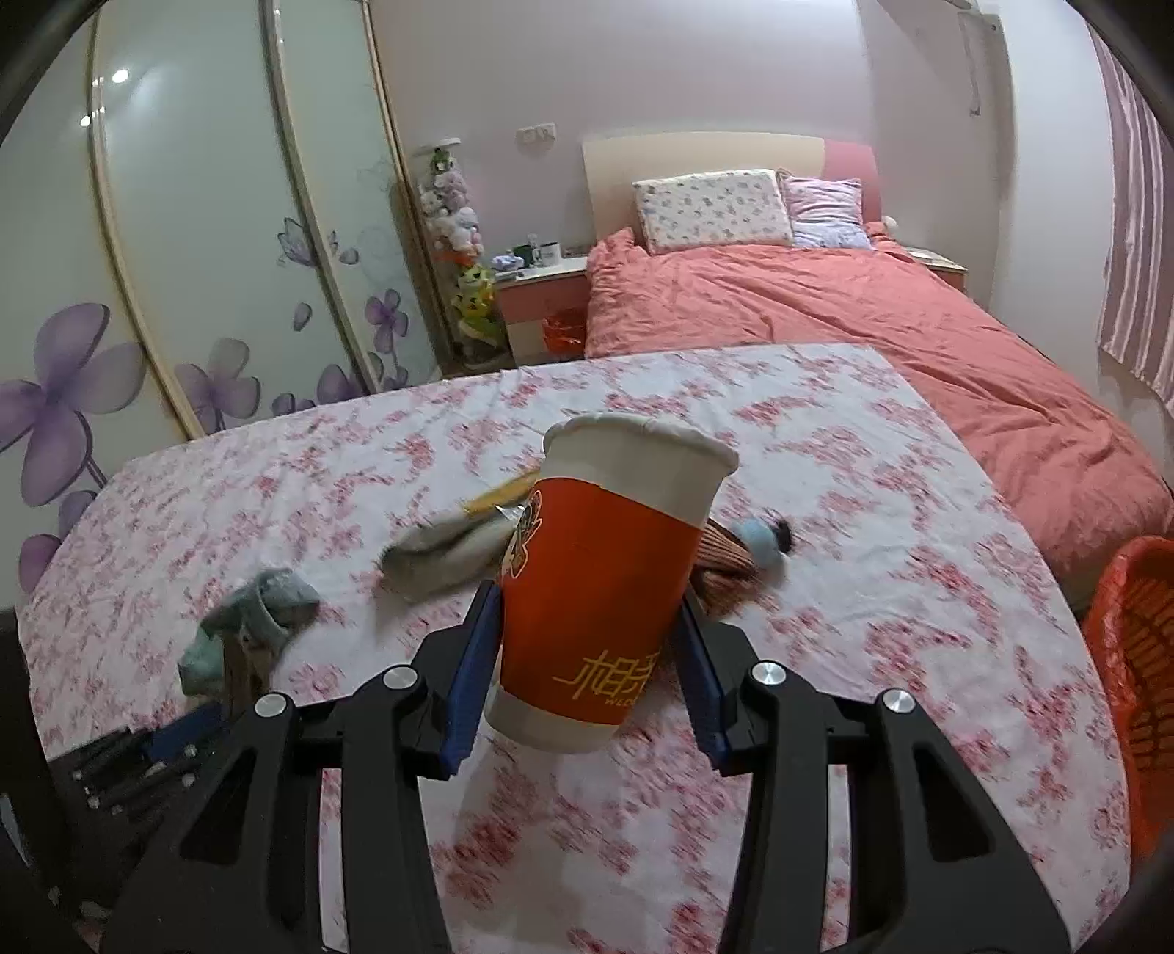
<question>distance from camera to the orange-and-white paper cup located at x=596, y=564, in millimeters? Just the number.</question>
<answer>95</answer>
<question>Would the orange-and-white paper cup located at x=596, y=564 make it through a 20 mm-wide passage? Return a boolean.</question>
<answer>false</answer>
